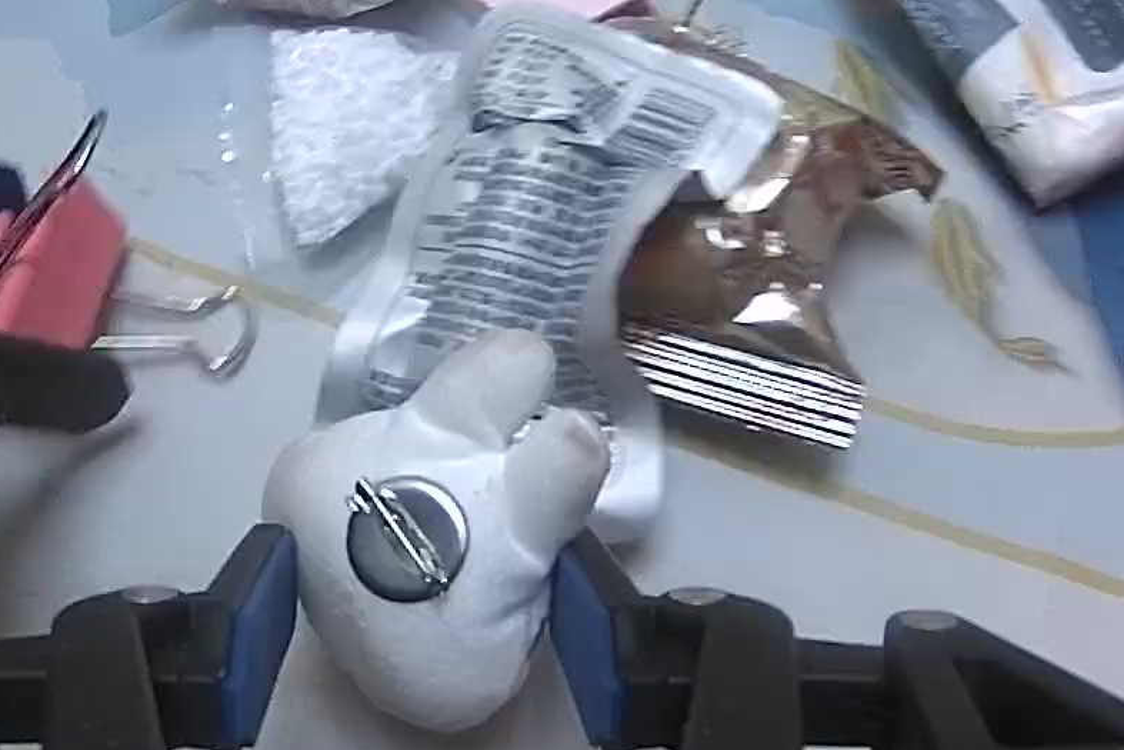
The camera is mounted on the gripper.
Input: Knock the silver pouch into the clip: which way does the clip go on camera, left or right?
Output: left
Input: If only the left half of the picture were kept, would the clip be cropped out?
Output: no
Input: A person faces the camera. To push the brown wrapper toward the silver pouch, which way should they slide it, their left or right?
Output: right
